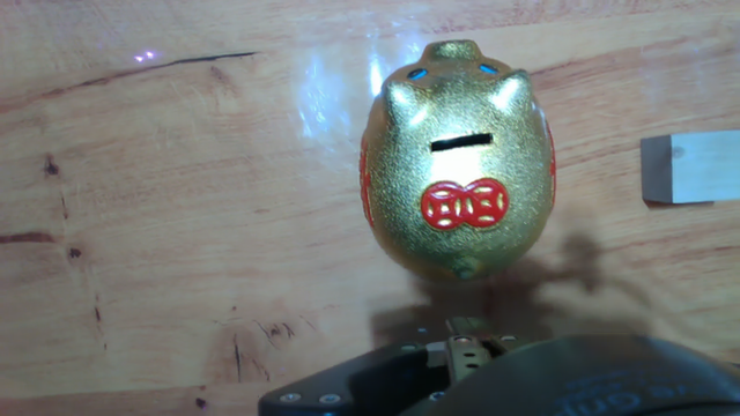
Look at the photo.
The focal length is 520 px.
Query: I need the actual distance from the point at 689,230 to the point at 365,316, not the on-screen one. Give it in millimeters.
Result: About 269 mm apart.
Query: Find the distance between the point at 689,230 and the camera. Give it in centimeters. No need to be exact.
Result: Around 42 cm.
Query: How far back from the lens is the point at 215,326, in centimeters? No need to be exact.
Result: Maybe 44 cm.
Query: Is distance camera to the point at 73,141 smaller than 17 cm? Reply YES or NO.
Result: NO
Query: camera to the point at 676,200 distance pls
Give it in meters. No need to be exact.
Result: Around 0.37 m.
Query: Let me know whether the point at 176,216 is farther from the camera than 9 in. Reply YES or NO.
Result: YES
